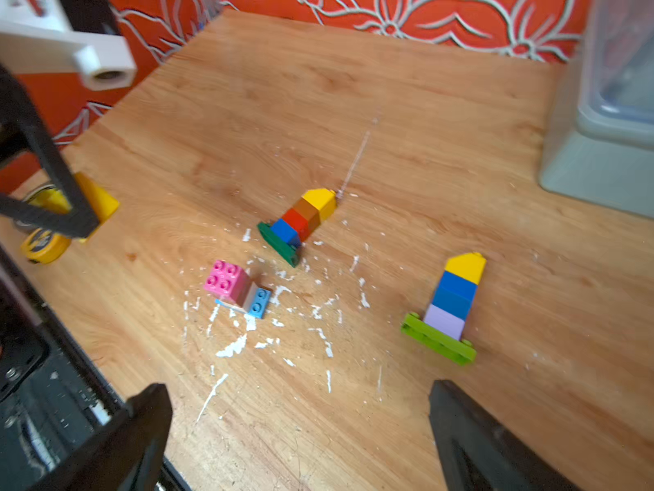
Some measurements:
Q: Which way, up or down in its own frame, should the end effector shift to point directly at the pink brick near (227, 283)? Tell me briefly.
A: It's down.
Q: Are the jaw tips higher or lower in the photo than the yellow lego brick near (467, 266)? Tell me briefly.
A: In the photo, the jaw tips appear lower than the yellow lego brick near (467, 266).
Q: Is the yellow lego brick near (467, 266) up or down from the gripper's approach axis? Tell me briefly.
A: Shift down.
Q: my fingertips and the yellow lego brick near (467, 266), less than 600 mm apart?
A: yes
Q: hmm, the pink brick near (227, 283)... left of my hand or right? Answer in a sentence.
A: Aligning the TCP with the pink brick near (227, 283) requires a shift to the left.
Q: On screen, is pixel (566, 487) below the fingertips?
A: Yes.
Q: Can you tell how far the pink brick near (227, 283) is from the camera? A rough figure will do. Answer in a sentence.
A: In camera coordinates, the pink brick near (227, 283) has a depth of 272 mm.
